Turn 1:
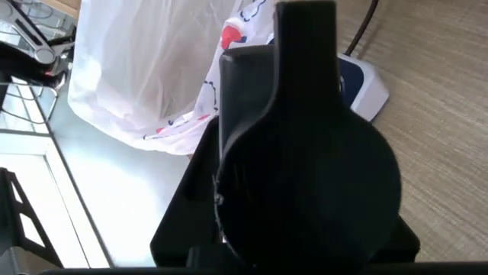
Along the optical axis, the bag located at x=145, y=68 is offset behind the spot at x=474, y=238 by 20.3 centimeters.
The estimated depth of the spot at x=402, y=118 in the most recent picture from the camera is 19.8 centimeters.
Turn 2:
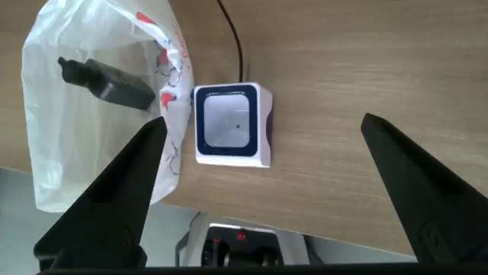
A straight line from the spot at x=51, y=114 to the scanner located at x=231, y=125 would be 27.5 centimeters long.
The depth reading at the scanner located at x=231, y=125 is 32.3 centimeters.
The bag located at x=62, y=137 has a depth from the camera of 38.0 centimeters.
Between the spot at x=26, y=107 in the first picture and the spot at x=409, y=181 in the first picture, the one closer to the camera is the spot at x=409, y=181 in the first picture.
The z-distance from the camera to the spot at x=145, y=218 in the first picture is 145.9 centimeters.
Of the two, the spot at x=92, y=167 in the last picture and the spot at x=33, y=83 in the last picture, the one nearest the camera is the spot at x=33, y=83 in the last picture.
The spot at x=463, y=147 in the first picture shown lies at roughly 17.4 centimeters from the camera.
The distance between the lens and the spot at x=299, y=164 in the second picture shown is 34.5 centimeters.
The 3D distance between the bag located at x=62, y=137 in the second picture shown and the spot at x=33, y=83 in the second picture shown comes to 8.5 centimeters.
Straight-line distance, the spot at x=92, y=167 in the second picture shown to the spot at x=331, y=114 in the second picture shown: 40.0 centimeters.
